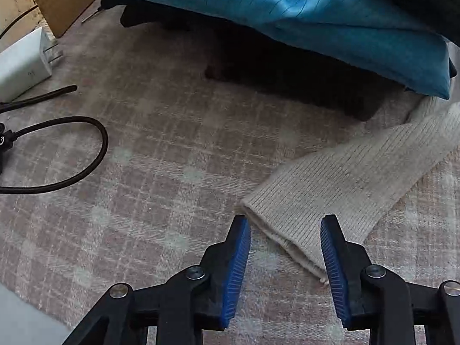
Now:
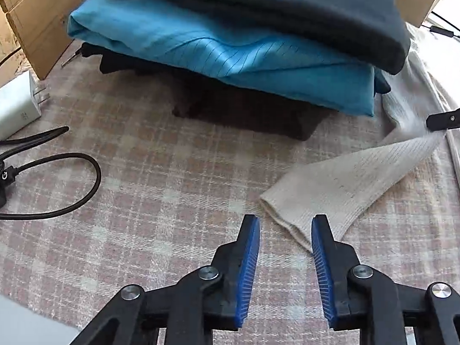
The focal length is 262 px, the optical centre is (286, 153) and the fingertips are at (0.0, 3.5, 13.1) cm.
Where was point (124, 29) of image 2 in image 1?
out of view
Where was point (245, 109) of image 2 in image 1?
[294, 78]
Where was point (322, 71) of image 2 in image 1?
[393, 35]
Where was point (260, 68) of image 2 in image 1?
[322, 19]
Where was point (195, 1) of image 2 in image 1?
out of view
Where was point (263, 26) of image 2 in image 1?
out of view
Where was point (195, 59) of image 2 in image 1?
out of view
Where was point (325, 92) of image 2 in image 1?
[395, 62]
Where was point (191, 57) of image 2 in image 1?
out of view
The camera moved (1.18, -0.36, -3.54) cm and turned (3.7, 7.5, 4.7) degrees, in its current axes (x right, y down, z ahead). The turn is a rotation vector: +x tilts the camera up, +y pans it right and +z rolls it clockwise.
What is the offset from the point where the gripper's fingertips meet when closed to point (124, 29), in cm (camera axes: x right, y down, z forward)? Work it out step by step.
Match in image 1: out of view, so can't triangulate
Estimated depth: about 11.8 cm
Right of the camera: about -9.4 cm
Down from the camera: about -7.1 cm
Offset = (right, down, depth) - fingertips = (-9.4, -7.1, 11.8) - (0.0, 3.5, 13.1) = (-9.4, -10.6, -1.3) cm
Is that point where the fingertips would close? no
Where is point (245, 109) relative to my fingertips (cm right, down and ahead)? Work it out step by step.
Match in image 1: (294, 78)
Lens distortion: too large to triangulate
Estimated depth: about 19.9 cm
Right of the camera = (x - centre x) * depth / focal length = (245 - 286) * 19.9 / 262 = -3.1 cm
Down from the camera = (y - centre y) * depth / focal length = (109 - 153) * 19.9 / 262 = -3.3 cm
Offset = (right, down, depth) - fingertips = (-3.1, -3.3, 19.9) - (0.0, 3.5, 13.1) = (-3.1, -6.8, 6.8) cm
Is that point where the fingertips would close? no
